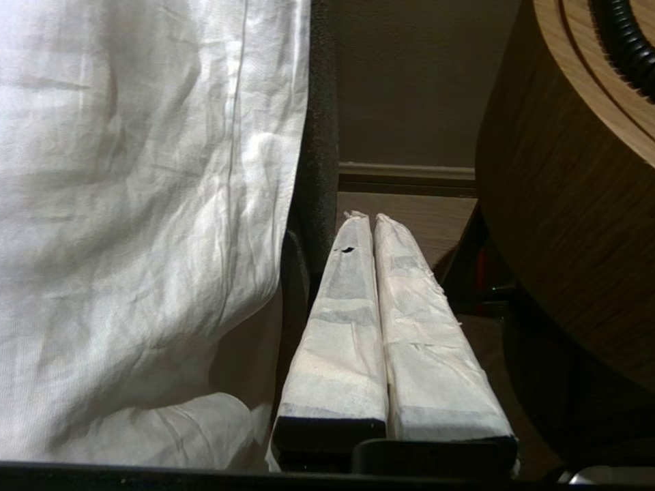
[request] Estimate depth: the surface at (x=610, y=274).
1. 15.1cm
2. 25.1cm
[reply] 2
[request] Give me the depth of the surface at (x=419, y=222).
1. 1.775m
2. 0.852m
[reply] 2
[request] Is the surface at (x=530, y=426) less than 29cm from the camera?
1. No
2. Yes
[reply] 1
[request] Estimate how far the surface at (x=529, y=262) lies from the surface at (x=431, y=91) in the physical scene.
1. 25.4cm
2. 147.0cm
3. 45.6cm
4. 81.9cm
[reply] 3
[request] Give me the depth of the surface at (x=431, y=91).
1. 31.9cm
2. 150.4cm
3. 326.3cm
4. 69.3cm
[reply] 4
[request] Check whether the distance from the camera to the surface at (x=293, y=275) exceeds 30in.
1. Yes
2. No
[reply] 2
